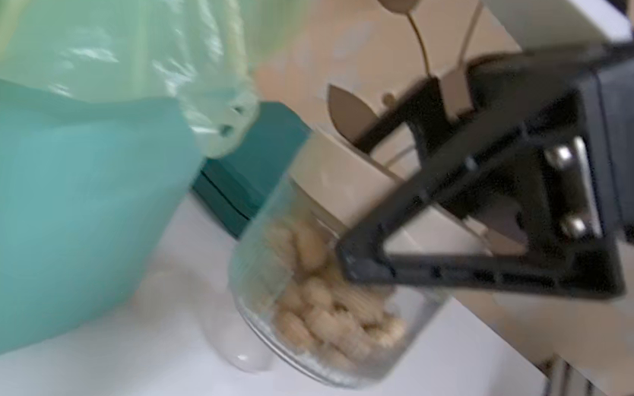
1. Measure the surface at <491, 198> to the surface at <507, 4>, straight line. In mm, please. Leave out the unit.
71
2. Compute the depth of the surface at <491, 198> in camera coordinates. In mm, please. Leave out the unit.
200
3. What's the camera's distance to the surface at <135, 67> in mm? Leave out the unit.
185
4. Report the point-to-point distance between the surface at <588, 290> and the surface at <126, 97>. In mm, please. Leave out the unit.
170
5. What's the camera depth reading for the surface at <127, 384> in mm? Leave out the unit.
326
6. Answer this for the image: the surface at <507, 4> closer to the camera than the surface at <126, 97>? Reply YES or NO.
NO
